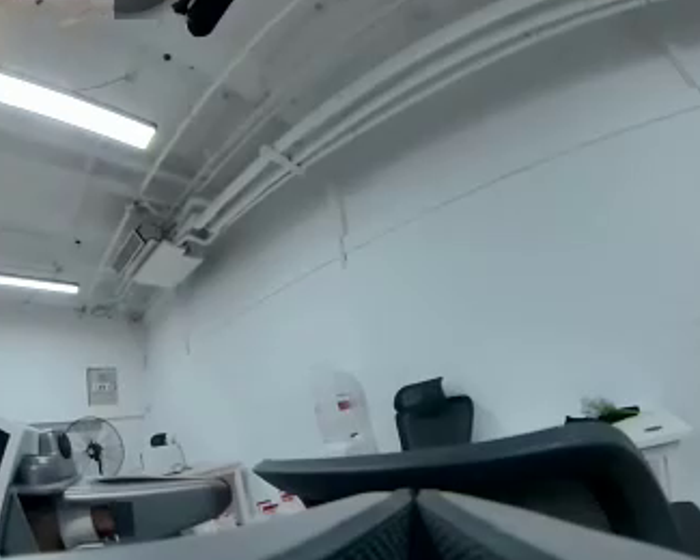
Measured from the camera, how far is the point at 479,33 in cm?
157.2

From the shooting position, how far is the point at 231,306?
11.010ft

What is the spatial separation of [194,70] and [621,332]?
347.2 centimetres

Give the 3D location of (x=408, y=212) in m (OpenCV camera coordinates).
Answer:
(0.386, -0.470, 2.188)

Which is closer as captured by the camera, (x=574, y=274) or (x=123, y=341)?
(x=574, y=274)

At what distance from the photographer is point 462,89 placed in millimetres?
2159

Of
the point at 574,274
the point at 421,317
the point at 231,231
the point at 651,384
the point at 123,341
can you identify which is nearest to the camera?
the point at 651,384

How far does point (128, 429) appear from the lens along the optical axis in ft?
14.12

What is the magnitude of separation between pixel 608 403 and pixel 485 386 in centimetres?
65.3

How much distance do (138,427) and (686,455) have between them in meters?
6.21

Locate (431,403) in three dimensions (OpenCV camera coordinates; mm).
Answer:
(423, 660, 1594)

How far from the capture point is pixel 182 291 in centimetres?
431.2

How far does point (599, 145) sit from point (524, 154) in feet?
1.47

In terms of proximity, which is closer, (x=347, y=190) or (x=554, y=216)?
(x=554, y=216)

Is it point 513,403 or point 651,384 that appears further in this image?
point 513,403

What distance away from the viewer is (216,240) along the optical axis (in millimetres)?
3898

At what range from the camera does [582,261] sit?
1.40 m

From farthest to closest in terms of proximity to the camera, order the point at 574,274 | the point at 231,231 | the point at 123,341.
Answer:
the point at 123,341, the point at 231,231, the point at 574,274

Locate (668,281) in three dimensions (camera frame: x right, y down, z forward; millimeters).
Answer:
(1504, -50, 1092)

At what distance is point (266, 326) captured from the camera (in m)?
2.91

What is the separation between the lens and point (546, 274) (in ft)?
4.95

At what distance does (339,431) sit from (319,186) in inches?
79.17

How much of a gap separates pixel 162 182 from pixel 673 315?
4160 mm
